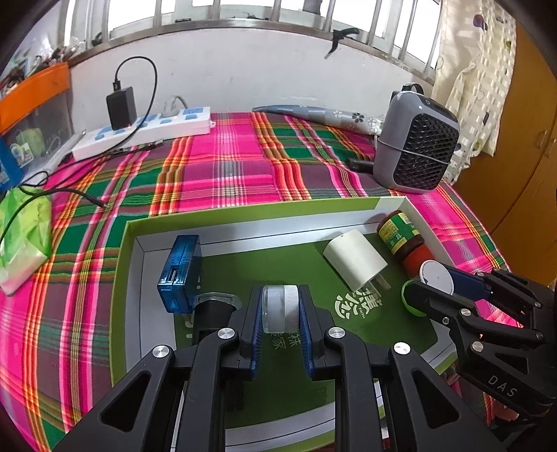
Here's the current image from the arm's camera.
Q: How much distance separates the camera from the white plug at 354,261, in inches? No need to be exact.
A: 6 in
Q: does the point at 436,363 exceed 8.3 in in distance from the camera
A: No
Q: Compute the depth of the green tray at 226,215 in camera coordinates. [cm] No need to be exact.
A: 14 cm
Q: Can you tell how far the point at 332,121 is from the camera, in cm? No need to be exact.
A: 35 cm
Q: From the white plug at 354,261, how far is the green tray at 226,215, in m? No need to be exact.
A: 0.09 m
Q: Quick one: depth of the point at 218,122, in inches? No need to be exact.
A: 13 in
